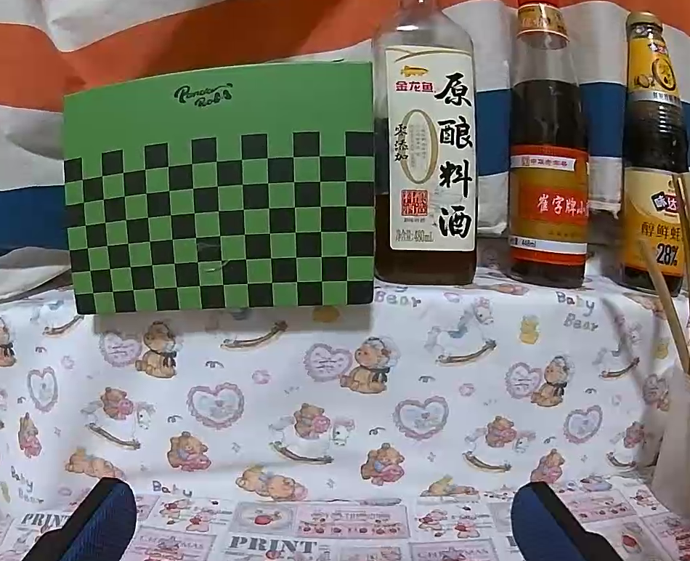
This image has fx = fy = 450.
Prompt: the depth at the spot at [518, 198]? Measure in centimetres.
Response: 30.8

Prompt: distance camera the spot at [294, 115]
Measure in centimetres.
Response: 21.7

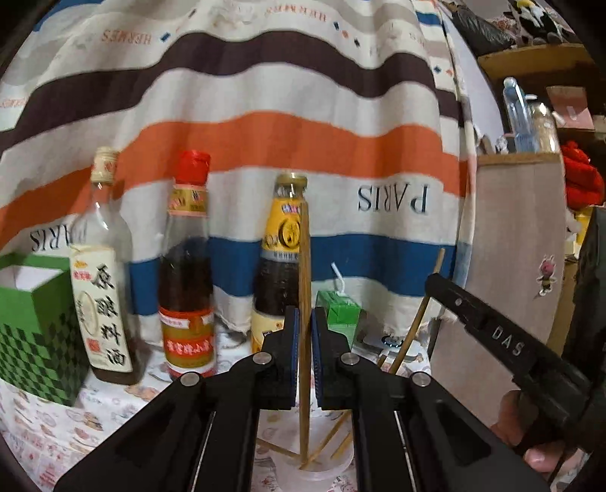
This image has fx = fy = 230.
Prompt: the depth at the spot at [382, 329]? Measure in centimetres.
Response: 27.3

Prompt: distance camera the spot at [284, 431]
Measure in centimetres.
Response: 23.4

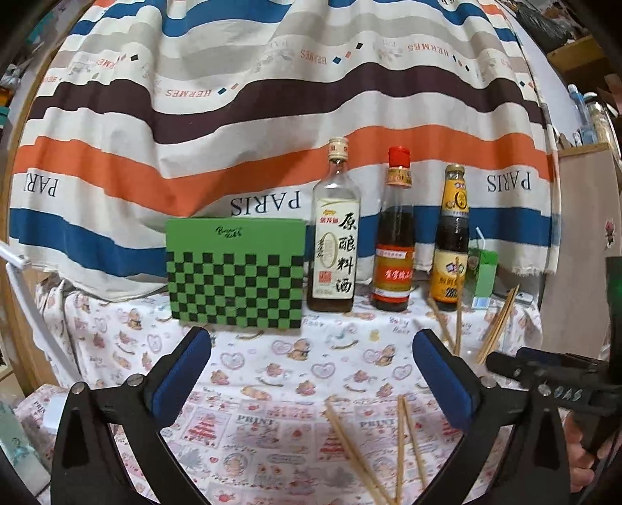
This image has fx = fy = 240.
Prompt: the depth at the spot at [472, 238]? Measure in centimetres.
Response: 39.1

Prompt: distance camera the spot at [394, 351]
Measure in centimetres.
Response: 32.4

